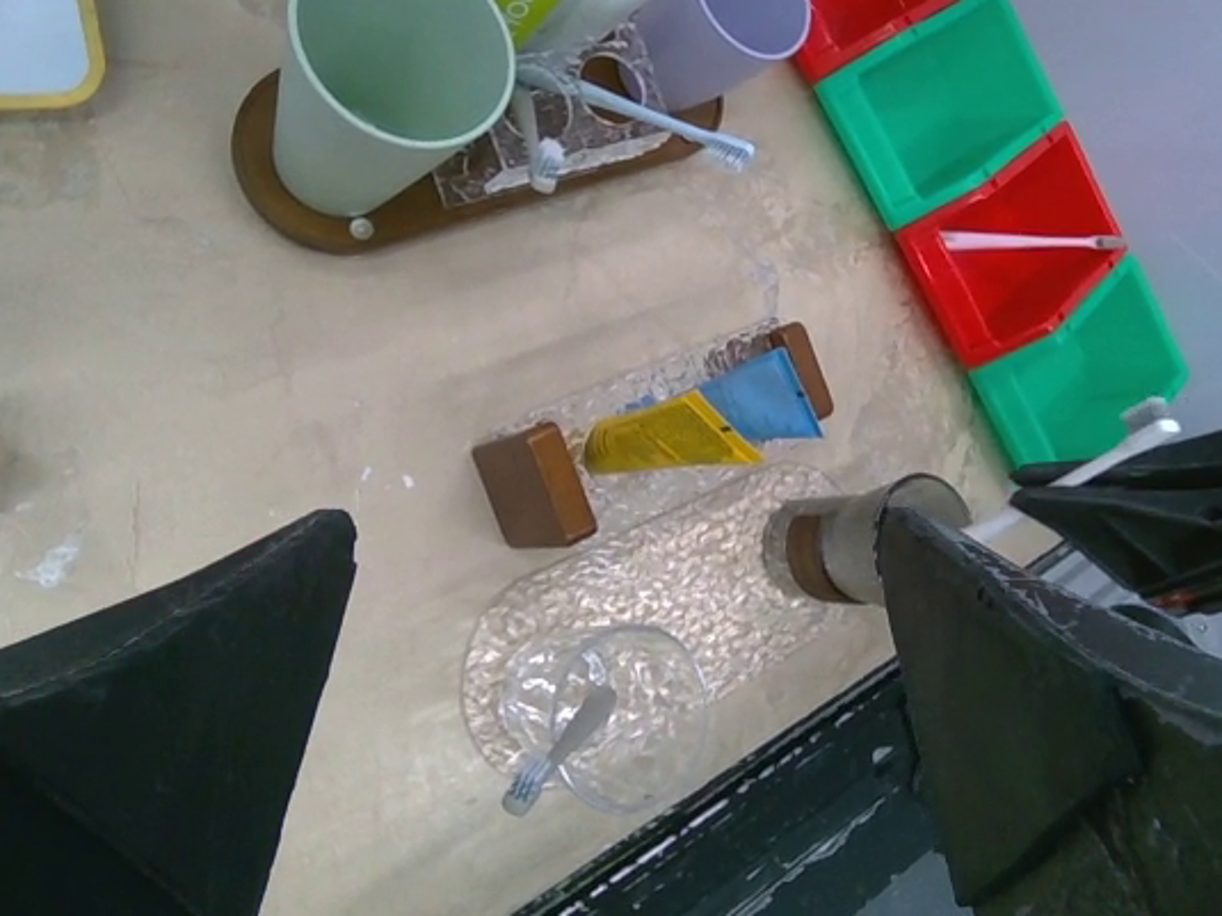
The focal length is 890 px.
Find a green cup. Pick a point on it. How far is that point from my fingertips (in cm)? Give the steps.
Where the fingertips would meet: pixel (615, 527), depth ≈ 14.8 cm
Green cup: pixel (403, 60), depth ≈ 40.8 cm
Forward = object depth − fingertip depth = 40.8 − 14.8 = 26.0 cm
Right of the fingertips ≈ -11.2 cm
Down from the fingertips ≈ -17.1 cm
Total distance = √(forward² + right² + down²) = √(26.0² + (-11.2)² + (-17.1)²) = 33.1 cm
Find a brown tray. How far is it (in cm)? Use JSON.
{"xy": [416, 211], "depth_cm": 46.5}
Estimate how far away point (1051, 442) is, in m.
0.712
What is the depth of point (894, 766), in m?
0.601
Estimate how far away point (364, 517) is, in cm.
45.1
